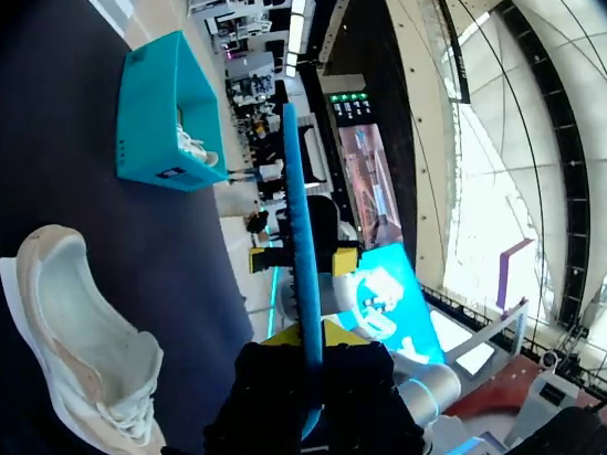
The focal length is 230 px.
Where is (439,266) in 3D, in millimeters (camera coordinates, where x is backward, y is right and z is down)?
(-5522, 3672, 1064)

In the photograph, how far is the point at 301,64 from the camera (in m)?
6.82

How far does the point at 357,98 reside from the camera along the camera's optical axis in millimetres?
6505

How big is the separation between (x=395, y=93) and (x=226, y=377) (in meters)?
6.85

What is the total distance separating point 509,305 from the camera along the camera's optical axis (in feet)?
5.13

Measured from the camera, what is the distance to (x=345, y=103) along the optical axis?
659.0 cm

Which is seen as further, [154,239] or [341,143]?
[341,143]

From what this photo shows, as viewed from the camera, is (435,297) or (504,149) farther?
(435,297)

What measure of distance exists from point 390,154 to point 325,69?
372.5cm

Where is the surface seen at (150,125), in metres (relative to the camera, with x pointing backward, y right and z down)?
(-0.313, -0.266, -0.176)

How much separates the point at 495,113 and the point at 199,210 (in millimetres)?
6097

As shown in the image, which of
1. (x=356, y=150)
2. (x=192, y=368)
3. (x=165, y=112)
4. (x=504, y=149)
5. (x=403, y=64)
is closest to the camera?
(x=165, y=112)

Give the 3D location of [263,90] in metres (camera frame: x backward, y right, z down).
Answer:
(-6.366, -1.305, -4.305)

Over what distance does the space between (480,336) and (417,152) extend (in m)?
4.69

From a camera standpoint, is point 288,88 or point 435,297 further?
point 288,88

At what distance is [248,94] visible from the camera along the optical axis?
626.9 cm

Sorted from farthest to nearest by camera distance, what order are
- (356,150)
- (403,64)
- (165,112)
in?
(356,150) → (403,64) → (165,112)

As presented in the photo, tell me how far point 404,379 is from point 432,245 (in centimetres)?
601.3

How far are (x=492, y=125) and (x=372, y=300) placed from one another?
17.724 ft

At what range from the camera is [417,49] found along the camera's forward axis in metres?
4.12

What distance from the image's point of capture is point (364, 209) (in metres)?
6.63

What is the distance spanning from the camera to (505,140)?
350.2cm

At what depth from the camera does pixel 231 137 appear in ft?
18.45
